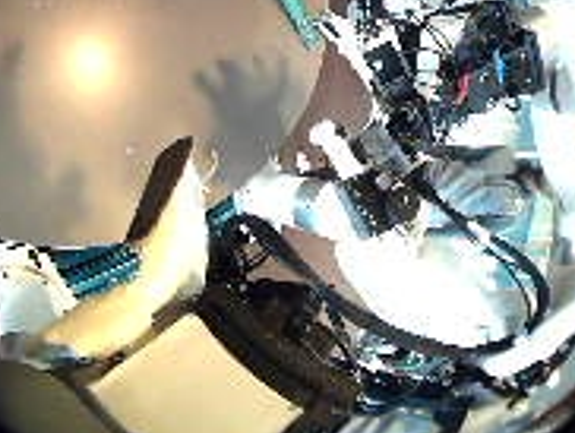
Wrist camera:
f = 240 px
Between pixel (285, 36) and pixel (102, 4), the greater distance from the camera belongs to pixel (285, 36).
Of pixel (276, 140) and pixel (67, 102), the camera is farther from pixel (276, 140).
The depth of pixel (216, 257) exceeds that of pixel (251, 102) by 13.3 centimetres.
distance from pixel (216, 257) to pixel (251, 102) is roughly 29.4 centimetres
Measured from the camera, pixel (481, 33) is 10.4 centimetres away.
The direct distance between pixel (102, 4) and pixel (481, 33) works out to 35.7 centimetres.
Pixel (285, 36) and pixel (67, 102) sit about 36.9 centimetres from each other.
